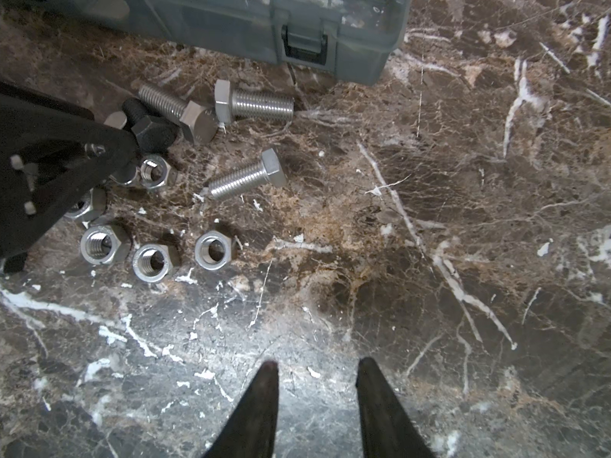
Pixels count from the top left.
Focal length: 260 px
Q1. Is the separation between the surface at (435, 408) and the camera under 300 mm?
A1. yes

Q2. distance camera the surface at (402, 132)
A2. 183 mm

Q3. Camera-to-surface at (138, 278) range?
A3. 183 mm

